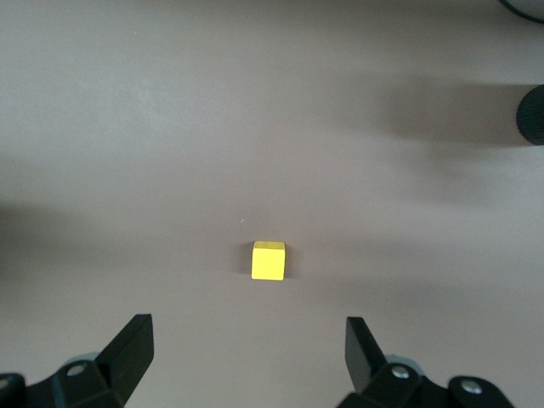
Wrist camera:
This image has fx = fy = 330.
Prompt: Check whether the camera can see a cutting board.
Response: nope

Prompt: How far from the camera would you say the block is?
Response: Roughly 19.7 inches.

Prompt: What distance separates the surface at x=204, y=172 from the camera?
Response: Roughly 20.9 inches from the viewpoint.

